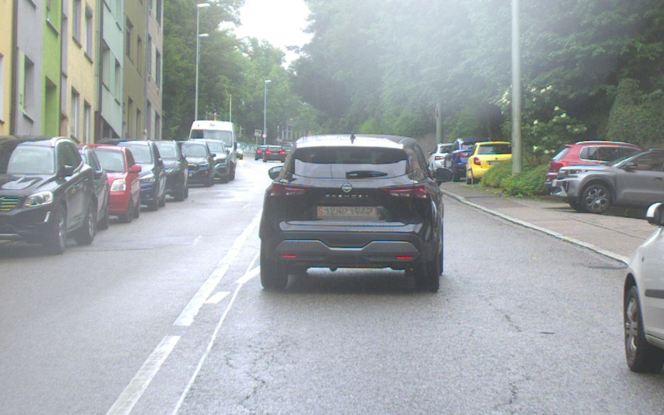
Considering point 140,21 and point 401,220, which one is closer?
point 401,220

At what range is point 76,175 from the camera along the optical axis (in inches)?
1104

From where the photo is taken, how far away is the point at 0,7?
39233 mm

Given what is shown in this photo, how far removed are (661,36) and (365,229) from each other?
3852 cm

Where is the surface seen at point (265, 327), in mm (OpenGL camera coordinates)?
(-542, -972, -16105)

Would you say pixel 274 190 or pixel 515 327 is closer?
pixel 515 327

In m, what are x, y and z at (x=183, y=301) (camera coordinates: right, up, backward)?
(-1.42, -0.89, -18.83)

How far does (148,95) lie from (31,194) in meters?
45.7

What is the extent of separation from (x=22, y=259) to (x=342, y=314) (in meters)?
9.75

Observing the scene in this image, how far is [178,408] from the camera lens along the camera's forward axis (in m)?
11.2

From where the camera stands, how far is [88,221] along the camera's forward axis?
2838 cm

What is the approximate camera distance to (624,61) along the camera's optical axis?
185 feet

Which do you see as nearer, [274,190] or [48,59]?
[274,190]

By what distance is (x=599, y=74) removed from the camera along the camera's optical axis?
186 ft

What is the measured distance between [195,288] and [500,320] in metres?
4.27

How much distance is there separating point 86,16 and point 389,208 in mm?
36111

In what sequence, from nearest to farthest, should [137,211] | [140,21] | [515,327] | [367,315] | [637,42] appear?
[515,327] → [367,315] → [137,211] → [637,42] → [140,21]

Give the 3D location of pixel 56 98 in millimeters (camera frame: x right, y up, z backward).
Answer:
(-6699, 2630, -47810)

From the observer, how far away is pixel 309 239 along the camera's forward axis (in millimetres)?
19042

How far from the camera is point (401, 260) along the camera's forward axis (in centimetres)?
1893

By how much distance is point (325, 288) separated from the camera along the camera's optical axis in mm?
20474

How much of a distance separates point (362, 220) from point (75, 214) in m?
9.23

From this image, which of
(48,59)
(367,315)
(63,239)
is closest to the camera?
(367,315)
